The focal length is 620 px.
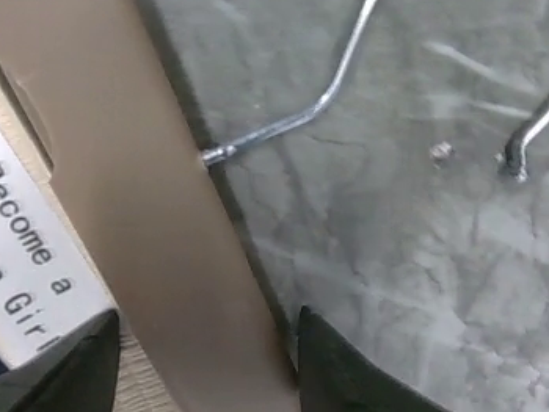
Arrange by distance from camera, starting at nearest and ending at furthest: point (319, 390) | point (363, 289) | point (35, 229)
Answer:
point (319, 390)
point (35, 229)
point (363, 289)

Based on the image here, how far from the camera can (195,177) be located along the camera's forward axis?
0.12 metres

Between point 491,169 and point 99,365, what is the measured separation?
92 mm

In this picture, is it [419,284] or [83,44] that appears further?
[419,284]

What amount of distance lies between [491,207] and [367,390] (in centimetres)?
6.4

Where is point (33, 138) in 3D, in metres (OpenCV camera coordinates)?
(-0.048, -0.013, 0.120)

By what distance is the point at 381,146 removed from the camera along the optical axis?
13.4 centimetres

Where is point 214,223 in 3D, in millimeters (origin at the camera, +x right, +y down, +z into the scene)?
(-13, 4, 126)

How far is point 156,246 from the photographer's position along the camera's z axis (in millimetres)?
126

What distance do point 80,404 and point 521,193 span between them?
0.10 m

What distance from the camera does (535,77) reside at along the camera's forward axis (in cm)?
12.9

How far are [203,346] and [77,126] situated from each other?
0.179ft

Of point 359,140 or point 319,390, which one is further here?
point 359,140

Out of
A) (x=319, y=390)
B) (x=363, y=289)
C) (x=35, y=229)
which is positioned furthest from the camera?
(x=363, y=289)

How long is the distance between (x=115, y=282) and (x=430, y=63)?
7.8 centimetres

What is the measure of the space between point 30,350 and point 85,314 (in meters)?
0.02

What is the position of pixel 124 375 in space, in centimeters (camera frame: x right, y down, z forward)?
(-3.6, 4.0, 14.2)

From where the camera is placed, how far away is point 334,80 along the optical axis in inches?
5.04

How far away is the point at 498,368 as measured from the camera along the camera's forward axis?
0.16 metres

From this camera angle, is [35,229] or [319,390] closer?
[319,390]

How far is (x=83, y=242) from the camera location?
0.12 m

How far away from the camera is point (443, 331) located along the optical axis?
0.501 feet

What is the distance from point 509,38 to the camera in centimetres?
12.6
